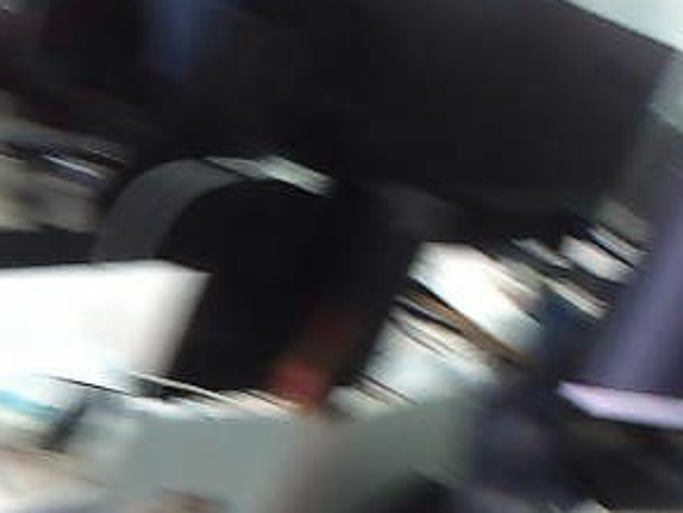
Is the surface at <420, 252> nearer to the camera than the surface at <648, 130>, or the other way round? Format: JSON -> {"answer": "surface at <420, 252>"}
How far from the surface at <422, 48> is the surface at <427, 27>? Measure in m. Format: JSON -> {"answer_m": 0.022}
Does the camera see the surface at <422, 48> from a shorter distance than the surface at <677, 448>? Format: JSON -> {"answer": true}
